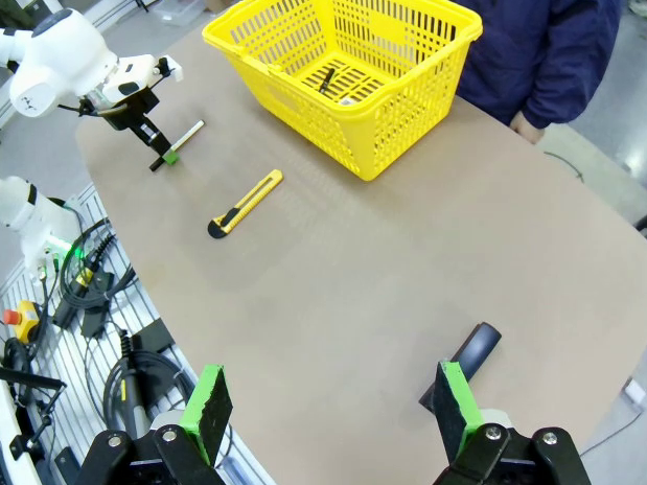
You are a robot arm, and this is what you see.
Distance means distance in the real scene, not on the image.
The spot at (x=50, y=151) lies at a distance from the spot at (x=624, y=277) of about 3276 millimetres.
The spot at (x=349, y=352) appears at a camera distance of 454 millimetres.
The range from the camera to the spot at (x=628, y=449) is 925 millimetres.
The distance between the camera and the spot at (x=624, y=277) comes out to 408 millimetres.
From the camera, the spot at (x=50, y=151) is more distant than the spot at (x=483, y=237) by 1874 millimetres.
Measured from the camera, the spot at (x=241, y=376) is 468 millimetres away.
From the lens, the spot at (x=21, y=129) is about 2699 millimetres away.
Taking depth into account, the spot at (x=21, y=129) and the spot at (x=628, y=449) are 4778 millimetres apart.
